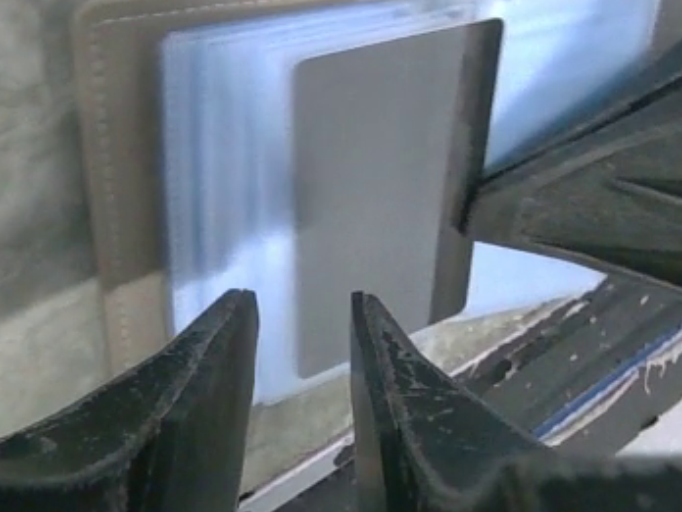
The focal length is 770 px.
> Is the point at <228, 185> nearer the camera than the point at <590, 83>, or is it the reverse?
the point at <228, 185>
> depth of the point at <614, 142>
17.8 cm
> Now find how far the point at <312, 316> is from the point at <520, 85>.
7.5 cm
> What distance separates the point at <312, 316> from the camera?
18.3 cm
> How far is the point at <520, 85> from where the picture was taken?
18.4 cm
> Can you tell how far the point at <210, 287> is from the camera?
16.1 cm
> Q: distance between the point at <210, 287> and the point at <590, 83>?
11.0 cm
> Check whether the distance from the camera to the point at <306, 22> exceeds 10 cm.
yes
